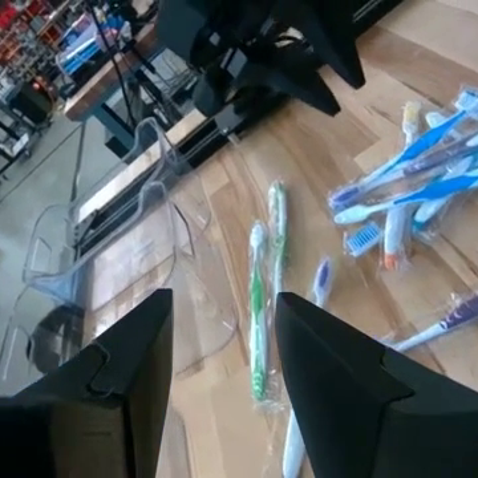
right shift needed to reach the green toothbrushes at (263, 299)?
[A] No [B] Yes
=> [B]
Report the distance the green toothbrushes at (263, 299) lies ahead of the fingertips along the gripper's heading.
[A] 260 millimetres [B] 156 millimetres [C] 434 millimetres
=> [A]
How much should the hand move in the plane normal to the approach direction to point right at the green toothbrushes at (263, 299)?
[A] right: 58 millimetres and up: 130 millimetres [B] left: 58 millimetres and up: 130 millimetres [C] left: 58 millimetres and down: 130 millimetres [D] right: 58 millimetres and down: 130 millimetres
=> [D]
